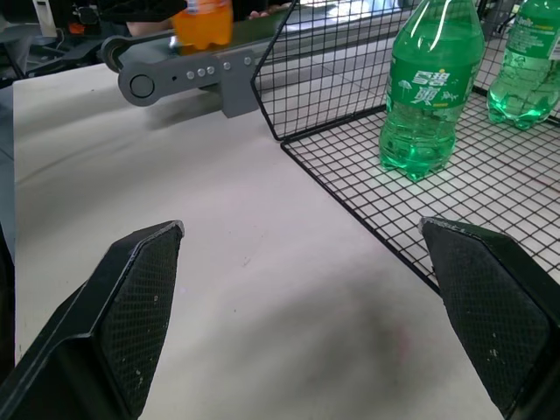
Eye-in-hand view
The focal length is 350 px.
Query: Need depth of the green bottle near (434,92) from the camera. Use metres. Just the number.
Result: 0.24
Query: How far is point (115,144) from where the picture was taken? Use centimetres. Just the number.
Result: 36
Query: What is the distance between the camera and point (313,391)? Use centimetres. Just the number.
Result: 17
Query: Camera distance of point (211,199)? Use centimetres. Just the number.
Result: 28
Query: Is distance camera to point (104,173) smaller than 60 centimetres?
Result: Yes.
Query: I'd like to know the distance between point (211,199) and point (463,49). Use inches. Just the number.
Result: 8
